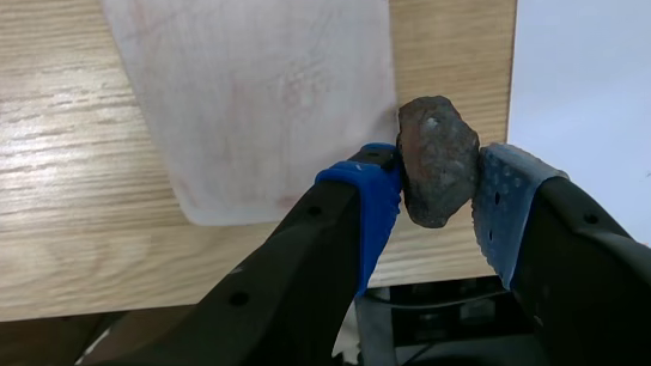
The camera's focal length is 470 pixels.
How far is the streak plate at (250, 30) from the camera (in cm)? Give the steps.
True size ≈ 6.3 cm
Edge pixels: (117, 45), (389, 25)
Size in the image = √((389 − 117)² + (45 − 25)²) = 273 px
Distance = focal length × true size ÷ size in the image = 470 × 6.3 ÷ 273 = 10.8 cm
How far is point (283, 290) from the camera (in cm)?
8.1
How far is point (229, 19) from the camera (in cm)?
10.6
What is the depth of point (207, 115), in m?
0.12
